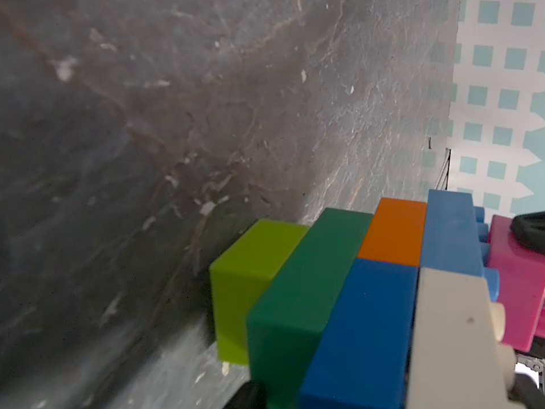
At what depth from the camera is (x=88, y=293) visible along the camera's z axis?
9.3 centimetres

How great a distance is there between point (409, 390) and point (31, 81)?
90 millimetres

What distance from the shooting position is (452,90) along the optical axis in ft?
1.854

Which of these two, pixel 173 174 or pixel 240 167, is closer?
pixel 173 174

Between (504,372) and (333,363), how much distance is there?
42 mm

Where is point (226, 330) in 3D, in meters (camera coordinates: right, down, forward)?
(-0.012, 0.035, 0.126)

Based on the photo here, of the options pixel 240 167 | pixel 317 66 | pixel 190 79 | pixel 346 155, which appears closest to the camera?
pixel 190 79

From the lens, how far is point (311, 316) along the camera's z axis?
4.05 inches

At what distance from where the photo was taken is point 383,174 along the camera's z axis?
0.275 meters

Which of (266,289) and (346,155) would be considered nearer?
(266,289)

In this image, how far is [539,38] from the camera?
0.464 meters

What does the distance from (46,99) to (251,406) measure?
0.069 meters

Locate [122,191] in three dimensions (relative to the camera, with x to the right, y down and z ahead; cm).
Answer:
(-3.0, -0.3, 9.5)

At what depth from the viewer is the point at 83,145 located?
8.6 centimetres

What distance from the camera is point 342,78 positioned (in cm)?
18.2

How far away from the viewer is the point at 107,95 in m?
0.088

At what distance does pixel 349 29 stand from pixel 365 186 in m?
0.096

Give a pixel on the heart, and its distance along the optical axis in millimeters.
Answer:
[335, 305], 107 millimeters
